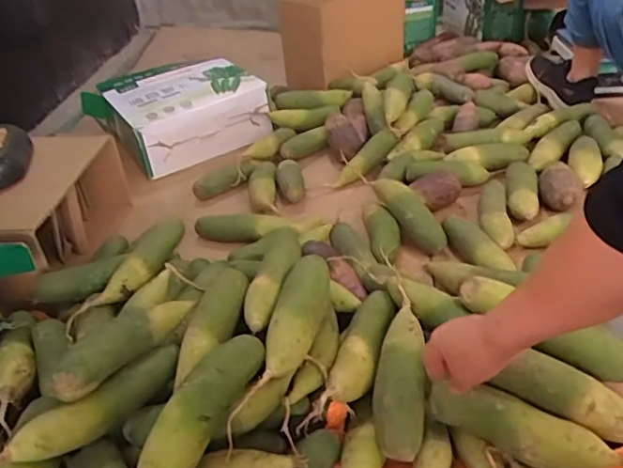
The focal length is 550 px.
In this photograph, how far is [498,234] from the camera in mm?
989

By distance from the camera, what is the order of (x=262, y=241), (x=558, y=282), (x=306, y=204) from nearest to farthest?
(x=558, y=282), (x=262, y=241), (x=306, y=204)

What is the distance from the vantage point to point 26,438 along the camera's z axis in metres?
0.540

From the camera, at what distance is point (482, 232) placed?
0.979 metres

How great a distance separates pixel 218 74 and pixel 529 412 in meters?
1.206

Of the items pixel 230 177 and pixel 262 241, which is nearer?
pixel 262 241

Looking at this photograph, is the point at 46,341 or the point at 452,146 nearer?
the point at 46,341

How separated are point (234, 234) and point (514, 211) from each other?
1.823ft

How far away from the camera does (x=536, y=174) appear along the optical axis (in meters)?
1.188

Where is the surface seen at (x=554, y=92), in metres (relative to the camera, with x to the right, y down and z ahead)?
(0.653, -0.380, 1.484)

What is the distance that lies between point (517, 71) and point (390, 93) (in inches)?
21.64

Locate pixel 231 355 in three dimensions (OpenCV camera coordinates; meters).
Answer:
(-0.092, 0.139, 0.630)

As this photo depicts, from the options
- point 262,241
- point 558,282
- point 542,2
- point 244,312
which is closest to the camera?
point 558,282

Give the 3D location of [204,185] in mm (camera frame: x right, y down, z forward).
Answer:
(-248, -112, 1272)

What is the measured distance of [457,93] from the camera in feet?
4.838

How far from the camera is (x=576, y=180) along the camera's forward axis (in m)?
1.090

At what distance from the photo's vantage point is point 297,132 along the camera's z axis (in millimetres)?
1474

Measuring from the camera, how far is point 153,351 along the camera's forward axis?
0.675 meters

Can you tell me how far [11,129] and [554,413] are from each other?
1055 mm

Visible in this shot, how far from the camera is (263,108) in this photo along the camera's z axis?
4.681ft

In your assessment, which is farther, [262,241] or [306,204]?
[306,204]

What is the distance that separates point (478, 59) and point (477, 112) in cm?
35.8

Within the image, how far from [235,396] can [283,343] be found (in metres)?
0.085
